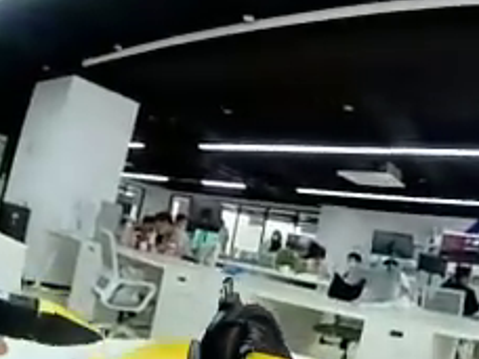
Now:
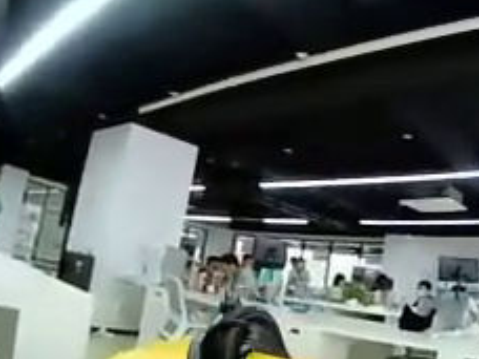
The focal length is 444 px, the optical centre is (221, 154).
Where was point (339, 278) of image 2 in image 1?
[274, 244]
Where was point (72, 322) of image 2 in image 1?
[7, 274]
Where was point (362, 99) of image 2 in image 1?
[306, 67]
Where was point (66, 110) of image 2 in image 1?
[10, 59]
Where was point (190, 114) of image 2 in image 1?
[133, 70]
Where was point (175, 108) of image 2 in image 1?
[119, 62]
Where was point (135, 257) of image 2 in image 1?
[70, 211]
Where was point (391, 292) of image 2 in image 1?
[324, 262]
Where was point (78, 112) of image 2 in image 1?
[22, 62]
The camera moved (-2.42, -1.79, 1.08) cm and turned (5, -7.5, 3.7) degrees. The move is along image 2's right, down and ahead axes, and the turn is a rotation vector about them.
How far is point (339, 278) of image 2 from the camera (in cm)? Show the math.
Same point in image 1: (274, 244)
Lens distortion: too large to triangulate
Estimated depth: about 469.3 cm
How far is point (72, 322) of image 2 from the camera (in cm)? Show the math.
Same point in image 1: (7, 274)
Lens distortion: too large to triangulate
Estimated depth: about 209.8 cm
